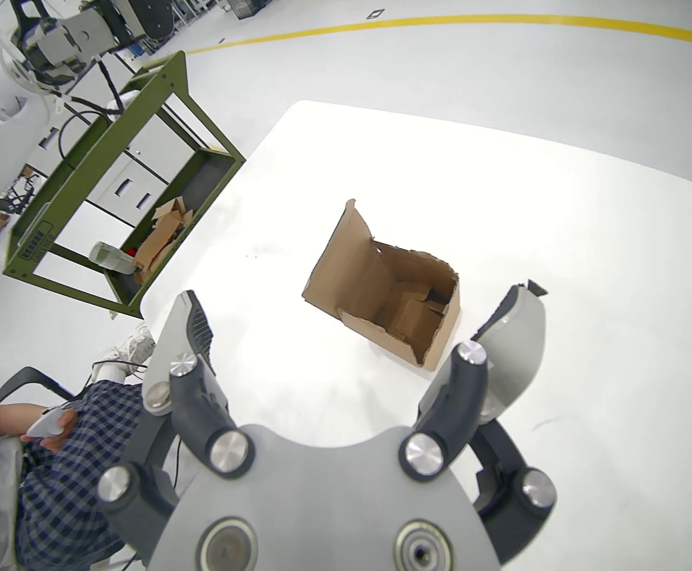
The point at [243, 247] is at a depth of 19.0 in.
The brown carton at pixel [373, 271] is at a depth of 10.3 in.
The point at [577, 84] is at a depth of 37.0 in.
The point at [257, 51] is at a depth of 95.2 in.
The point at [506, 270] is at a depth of 10.8 in.
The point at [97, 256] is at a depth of 32.6 in.
